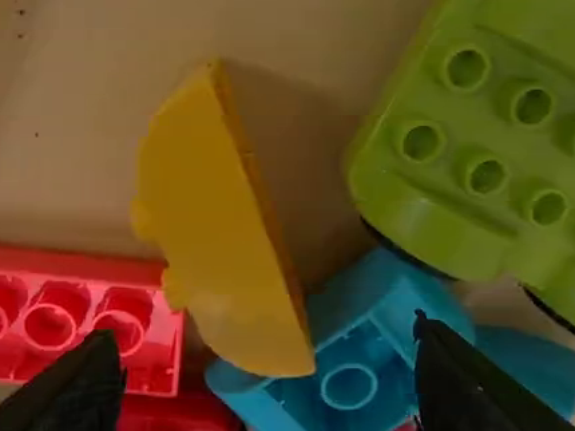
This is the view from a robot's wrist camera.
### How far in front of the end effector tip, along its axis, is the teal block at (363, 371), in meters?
0.02 m in the pointing direction.

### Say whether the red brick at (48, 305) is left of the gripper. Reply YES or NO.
YES

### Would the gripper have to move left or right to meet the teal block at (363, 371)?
I'd say right.

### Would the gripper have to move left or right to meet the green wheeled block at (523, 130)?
Right, as far as I can tell.

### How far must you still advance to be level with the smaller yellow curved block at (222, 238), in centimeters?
1 cm.

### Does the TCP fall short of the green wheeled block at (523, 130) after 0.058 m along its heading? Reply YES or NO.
NO

